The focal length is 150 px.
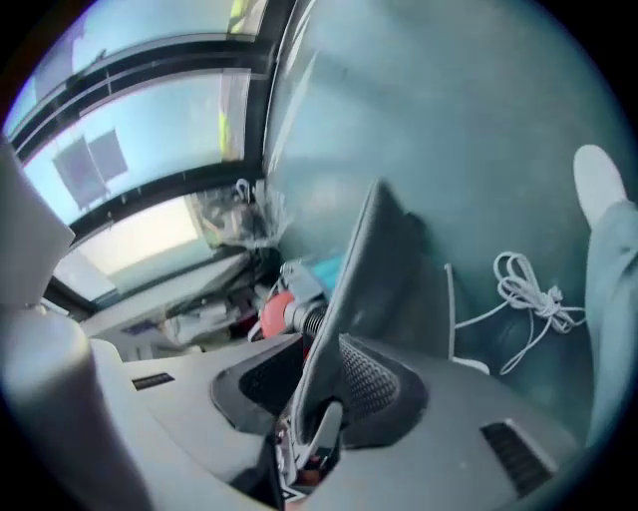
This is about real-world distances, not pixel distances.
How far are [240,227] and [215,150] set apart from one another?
0.605 metres

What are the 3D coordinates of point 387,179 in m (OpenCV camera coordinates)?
(0.194, -0.223, 0.376)

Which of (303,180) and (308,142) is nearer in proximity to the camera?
(308,142)

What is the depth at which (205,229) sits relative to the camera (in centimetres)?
132.1

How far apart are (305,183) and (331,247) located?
33.9 centimetres

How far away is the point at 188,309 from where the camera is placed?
110.7 centimetres

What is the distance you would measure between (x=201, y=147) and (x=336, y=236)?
104.0cm

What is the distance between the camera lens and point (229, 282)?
1232 millimetres

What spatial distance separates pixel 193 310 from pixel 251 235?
3.081 feet

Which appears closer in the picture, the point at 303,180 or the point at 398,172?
the point at 398,172

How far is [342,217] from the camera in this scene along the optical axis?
57.3 cm

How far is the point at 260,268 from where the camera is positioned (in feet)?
4.352

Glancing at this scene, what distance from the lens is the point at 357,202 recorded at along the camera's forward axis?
49.1 centimetres

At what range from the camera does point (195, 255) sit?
136.3cm

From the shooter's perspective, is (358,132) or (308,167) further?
(308,167)

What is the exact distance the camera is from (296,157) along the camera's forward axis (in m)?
0.677

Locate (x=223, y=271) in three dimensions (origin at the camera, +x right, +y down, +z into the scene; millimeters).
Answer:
(-878, 127, 1258)
